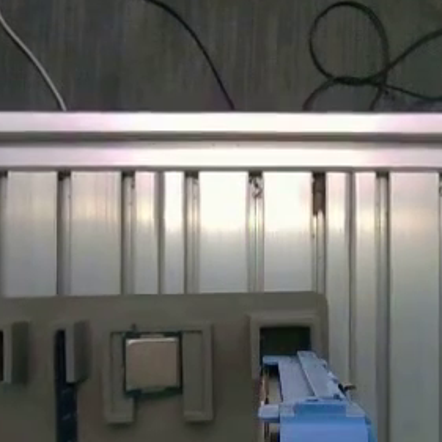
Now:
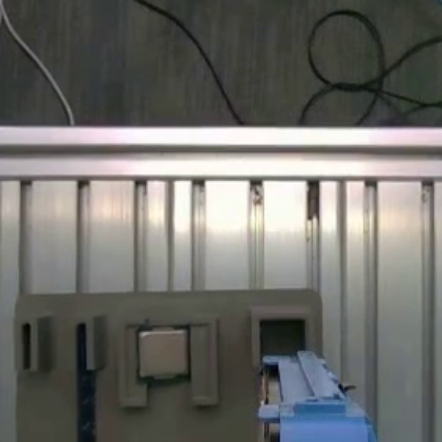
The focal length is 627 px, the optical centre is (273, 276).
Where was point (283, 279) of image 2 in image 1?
[286, 281]
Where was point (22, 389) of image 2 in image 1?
out of view
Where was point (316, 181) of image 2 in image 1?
[322, 172]
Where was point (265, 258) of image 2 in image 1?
[265, 258]
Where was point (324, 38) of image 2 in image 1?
[326, 30]
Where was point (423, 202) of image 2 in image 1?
[441, 195]
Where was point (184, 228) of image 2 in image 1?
[176, 225]
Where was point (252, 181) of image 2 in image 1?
[251, 172]
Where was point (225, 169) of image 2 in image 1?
[221, 158]
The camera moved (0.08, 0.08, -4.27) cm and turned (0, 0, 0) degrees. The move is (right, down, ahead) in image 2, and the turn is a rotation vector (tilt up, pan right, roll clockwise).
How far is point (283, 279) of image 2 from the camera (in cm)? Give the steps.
Same point in image 1: (286, 281)
Lens distortion: small
With the camera's turn undone = (286, 281) rotated by (0, 0, 0) degrees = (286, 281)
Parallax in x = 286 - 283 = 3 px, too small to triangulate
Depth ~ 43.6 cm
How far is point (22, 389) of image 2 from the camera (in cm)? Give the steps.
Same point in image 1: out of view, so can't triangulate
Depth ~ 42.3 cm
